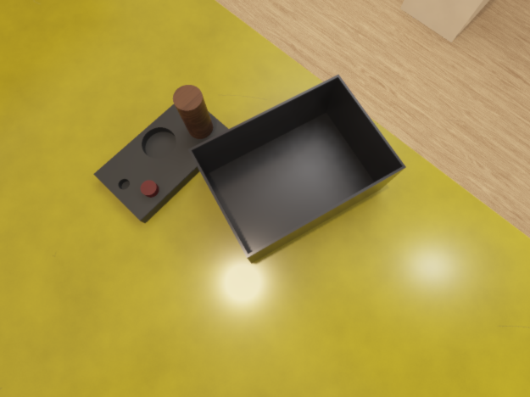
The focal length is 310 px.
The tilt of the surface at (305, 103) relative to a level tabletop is 90 degrees.
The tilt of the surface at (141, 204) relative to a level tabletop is 0 degrees.
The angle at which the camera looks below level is 74 degrees.
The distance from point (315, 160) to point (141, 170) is 18.8 cm.
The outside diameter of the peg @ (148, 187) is 1.6 cm.
